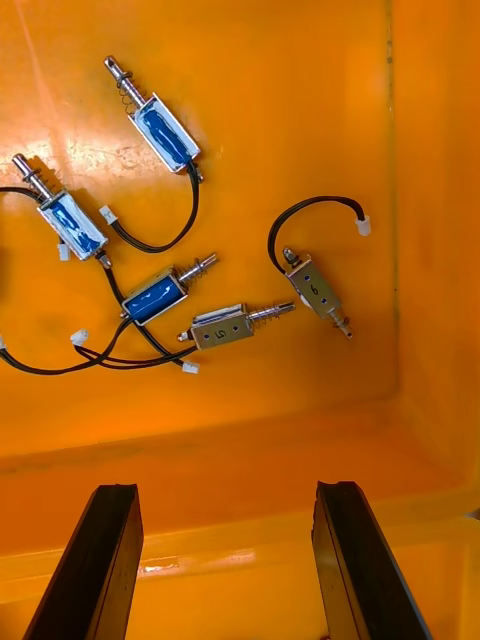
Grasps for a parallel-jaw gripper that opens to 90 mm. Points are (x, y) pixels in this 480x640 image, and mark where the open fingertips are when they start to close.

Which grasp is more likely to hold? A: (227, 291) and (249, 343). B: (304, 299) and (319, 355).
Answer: A

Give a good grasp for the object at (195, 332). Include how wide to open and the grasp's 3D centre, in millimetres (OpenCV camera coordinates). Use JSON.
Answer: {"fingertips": [[233, 285], [253, 347]], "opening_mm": 36, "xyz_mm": [7, 4, 205]}

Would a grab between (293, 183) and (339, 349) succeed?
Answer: Yes

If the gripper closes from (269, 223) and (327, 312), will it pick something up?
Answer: No

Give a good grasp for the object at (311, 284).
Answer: [[244, 271], [354, 269]]

